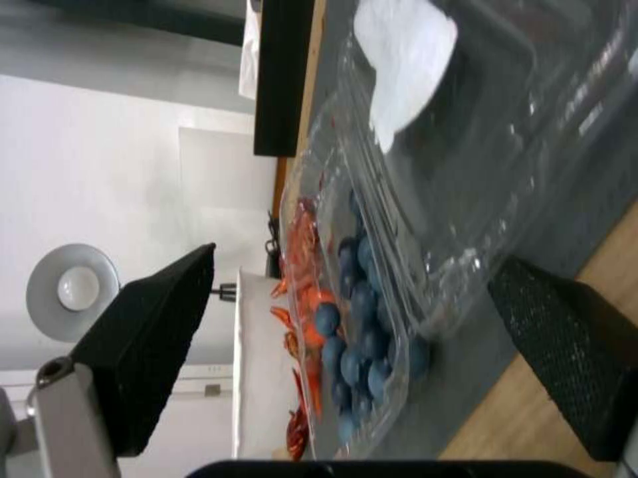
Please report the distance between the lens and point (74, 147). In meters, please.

Maybe 0.713m.

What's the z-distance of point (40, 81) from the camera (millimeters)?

Point (40, 81) sits about 641mm away.

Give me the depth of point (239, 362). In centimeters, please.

41.2cm, roughly.

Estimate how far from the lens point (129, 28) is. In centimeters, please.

Roughly 83.4cm.

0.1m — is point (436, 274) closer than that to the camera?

no

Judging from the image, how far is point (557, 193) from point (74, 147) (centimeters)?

The distance is about 88.6cm.

